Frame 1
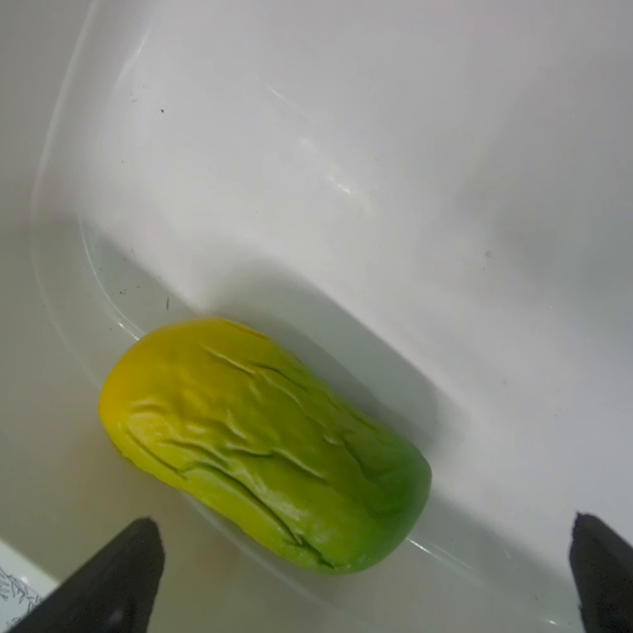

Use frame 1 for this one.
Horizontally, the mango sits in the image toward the left.
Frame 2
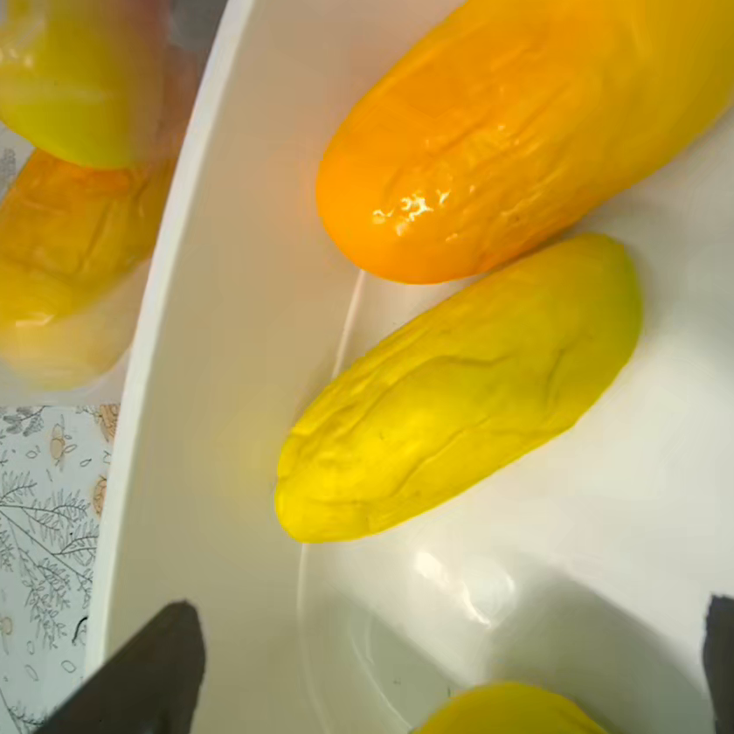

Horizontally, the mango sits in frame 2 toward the right.
